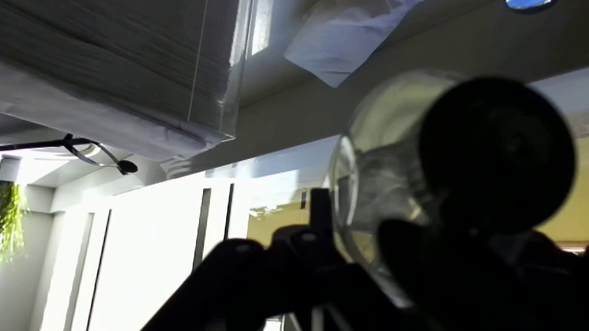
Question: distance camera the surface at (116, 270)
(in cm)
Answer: 161

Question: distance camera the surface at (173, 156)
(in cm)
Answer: 42

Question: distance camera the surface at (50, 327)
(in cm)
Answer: 178

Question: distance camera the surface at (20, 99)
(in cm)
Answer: 31

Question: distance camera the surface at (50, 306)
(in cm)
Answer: 182

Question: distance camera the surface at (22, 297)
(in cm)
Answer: 184

